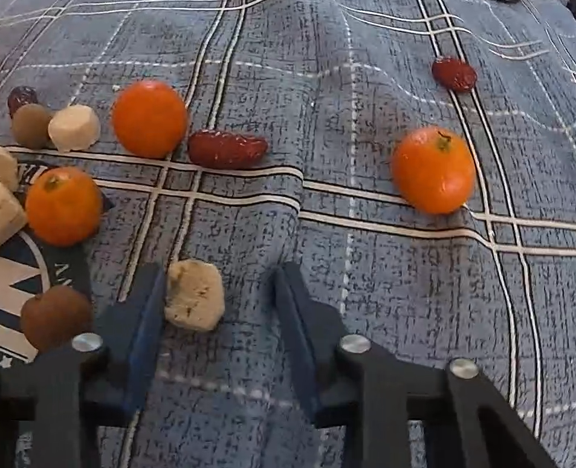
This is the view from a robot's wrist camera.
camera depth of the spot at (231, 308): 121 mm
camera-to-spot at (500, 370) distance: 116 mm
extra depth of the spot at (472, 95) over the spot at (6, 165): 61 mm
